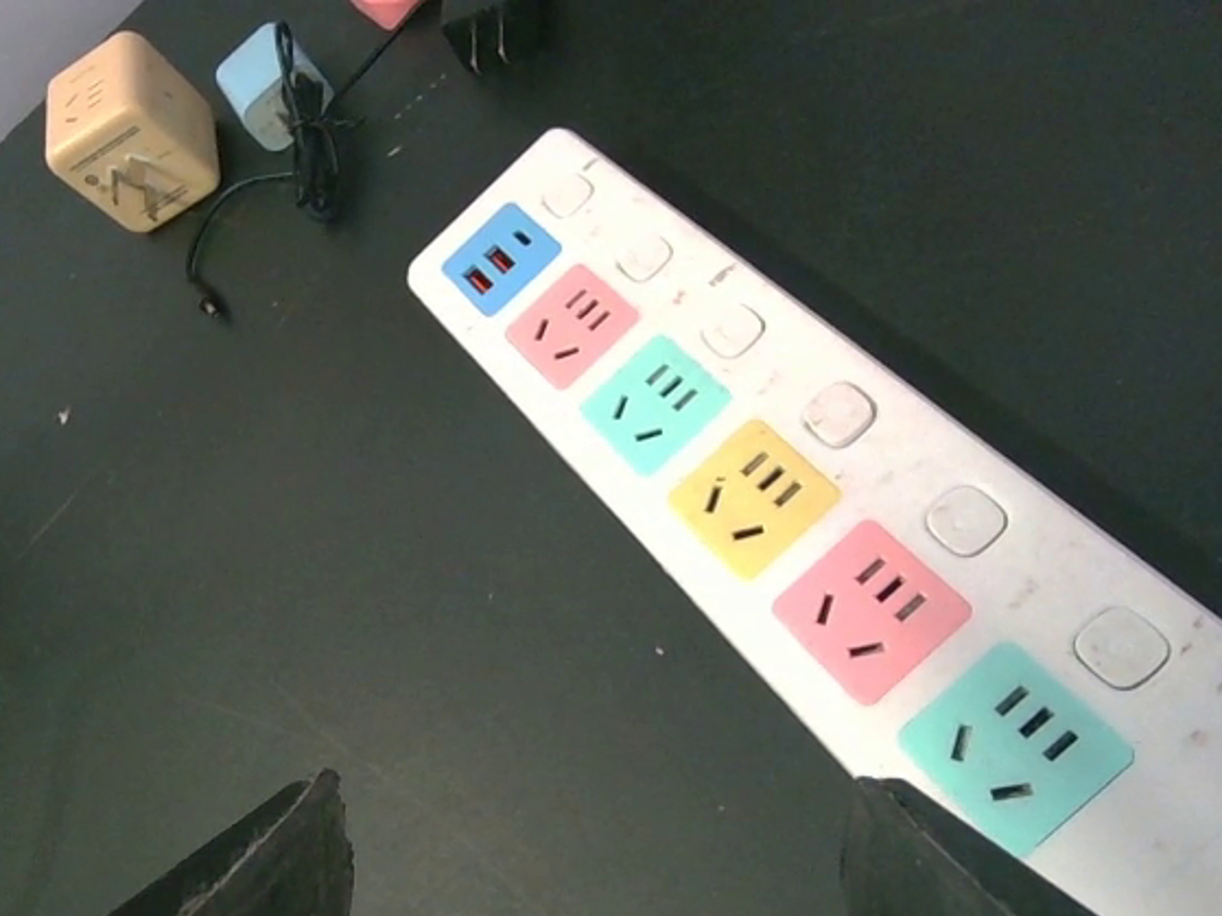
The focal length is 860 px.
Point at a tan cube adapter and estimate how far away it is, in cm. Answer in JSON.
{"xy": [132, 132], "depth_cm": 37.8}
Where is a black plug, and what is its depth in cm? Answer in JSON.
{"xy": [490, 33], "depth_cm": 35.2}
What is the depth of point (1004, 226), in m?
0.252
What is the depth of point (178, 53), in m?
0.481
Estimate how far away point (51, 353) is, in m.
0.427
